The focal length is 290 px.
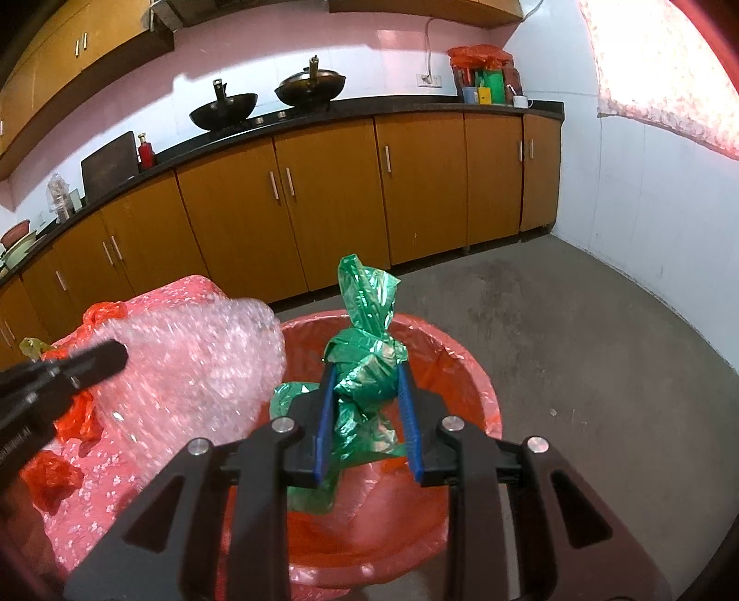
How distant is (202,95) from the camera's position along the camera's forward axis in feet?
3.286

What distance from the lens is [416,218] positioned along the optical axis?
1.183 m

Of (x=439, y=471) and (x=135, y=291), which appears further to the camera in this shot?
(x=135, y=291)

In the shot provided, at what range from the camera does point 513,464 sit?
0.206 feet

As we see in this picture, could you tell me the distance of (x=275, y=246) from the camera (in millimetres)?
1047

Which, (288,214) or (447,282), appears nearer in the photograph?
(288,214)

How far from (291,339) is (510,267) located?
49.51 inches

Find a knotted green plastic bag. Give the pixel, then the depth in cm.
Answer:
(366, 356), 11.7 cm

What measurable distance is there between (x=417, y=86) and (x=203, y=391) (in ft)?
6.009

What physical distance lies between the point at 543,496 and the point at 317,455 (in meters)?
0.061

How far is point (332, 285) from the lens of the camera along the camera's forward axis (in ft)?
4.205

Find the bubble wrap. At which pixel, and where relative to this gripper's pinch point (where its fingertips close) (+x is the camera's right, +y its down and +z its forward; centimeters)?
(199,364), offset (-10.7, 0.3, 2.4)

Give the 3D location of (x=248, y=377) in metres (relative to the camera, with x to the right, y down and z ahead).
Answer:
(-0.082, 0.051, 0.178)

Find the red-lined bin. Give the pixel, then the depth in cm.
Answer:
(462, 370), 24.2 cm

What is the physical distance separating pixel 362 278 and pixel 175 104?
1676 mm

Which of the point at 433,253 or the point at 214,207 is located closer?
the point at 214,207

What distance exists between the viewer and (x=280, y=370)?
21.0cm

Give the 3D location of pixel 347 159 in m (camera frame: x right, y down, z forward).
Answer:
(-0.078, -0.531, 0.958)

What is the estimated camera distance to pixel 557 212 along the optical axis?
142.6 cm

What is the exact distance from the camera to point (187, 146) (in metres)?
1.108
